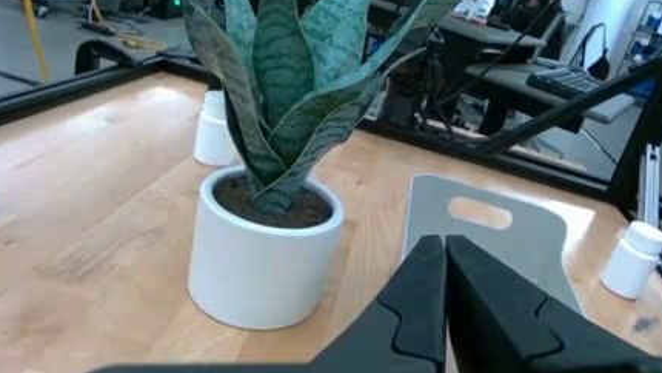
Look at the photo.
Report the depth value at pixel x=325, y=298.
~37.9 centimeters.
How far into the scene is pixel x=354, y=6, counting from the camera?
~31.3 centimeters.
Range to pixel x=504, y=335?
~6.4 centimeters.
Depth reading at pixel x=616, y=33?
~368.3 centimeters.
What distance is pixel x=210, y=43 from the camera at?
~26.1 centimeters.
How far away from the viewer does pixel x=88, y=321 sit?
~31.3 centimeters.
